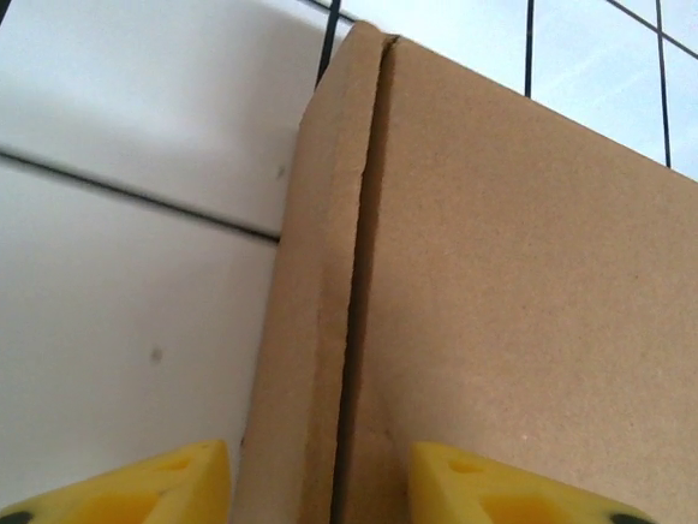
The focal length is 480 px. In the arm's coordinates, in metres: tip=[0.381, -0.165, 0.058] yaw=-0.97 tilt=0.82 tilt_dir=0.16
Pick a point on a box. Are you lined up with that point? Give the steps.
Box: at (485, 289)
Spot straight below the gripper: (318, 464)
Offset right in the picture ~ 0.043 m
Offset up in the picture ~ 0.040 m
Picture right, in the arm's axes = (cos(yaw), sin(yaw)) = (cos(-0.97), sin(-0.97)) = (0.565, -0.825)
Picture up, in the arm's axes = (-sin(yaw), cos(yaw)) = (0.825, 0.565)
Move = offset right * picture right + offset up * picture up = 0.043 * (0.565, -0.825) + 0.040 * (0.825, 0.565) = (0.057, -0.013) m
Target = tip + move = (0.381, -0.165) + (0.057, -0.013) = (0.438, -0.178) m
Distance to move = sqrt(0.057**2 + (-0.013)**2) = 0.058 m
Lined up (within 0.02 m)? 0.058 >= 0.02, so no
